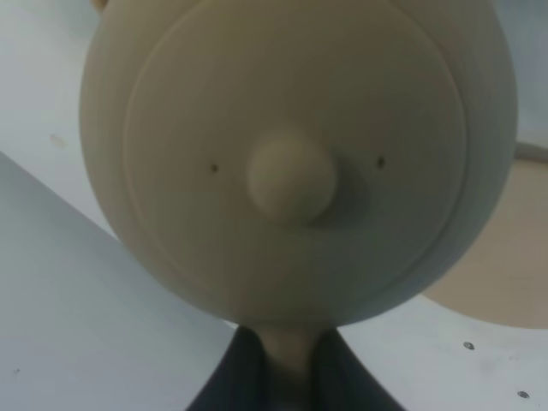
### Of the pale saucer near [505, 258] and the brown teapot near [291, 128], which lies nearer to the camera? Return JSON.
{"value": "brown teapot"}

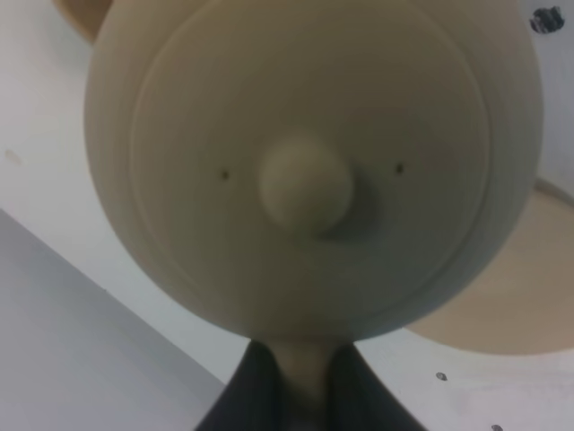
### Of the spot at [234, 67] and the spot at [40, 343], which lies nearer to the camera? Return JSON.
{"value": "spot at [234, 67]"}

